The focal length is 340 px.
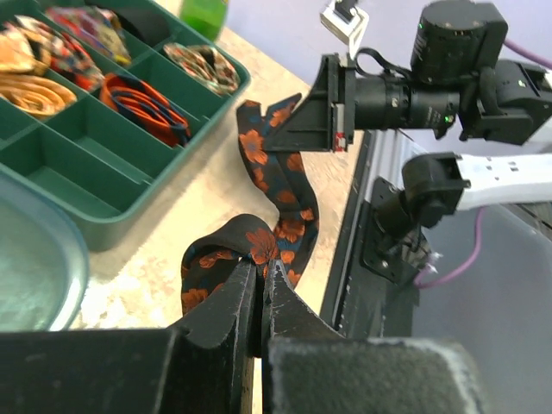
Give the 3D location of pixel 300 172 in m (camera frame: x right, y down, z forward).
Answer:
(0.023, -0.044, 0.400)

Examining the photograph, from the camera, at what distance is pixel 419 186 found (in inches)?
17.52

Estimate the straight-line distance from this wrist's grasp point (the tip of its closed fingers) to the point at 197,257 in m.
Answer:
0.029

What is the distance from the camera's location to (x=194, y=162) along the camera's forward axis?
44.5 cm

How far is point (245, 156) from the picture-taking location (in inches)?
15.72

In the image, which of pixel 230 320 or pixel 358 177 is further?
pixel 358 177

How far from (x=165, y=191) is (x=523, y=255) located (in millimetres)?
764

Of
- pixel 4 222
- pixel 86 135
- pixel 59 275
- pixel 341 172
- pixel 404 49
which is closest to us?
pixel 59 275

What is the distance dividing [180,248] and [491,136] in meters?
0.349

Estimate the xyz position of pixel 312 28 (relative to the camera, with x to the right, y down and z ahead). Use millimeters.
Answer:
(61, -355, 651)

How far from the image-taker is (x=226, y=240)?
0.454ft

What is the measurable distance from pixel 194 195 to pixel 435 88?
296 mm

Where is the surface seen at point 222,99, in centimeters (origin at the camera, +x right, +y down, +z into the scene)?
(-7.5, -14.1, 42.9)

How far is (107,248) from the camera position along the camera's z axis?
1.082 feet

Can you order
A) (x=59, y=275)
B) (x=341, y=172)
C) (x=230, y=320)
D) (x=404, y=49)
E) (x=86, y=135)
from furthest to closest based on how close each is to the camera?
(x=404, y=49), (x=341, y=172), (x=86, y=135), (x=59, y=275), (x=230, y=320)

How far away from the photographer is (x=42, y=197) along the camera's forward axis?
25.6 cm

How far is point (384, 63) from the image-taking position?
0.353 metres

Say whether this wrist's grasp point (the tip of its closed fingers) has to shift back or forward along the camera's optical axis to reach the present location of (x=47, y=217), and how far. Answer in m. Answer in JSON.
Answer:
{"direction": "forward", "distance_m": 0.105}

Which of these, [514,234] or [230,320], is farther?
[514,234]

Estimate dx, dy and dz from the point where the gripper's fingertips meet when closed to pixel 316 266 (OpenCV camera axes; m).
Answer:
(0.056, 0.053, 0.308)

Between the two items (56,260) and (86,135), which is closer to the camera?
(56,260)

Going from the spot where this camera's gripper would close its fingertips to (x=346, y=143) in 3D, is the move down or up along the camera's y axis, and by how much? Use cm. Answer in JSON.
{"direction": "up", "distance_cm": 9.3}

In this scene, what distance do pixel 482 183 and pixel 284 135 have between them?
26.5cm

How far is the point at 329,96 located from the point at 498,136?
178mm

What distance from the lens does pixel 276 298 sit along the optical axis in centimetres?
9.5

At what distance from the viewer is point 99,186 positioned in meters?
0.339

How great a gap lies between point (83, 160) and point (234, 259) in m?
0.253
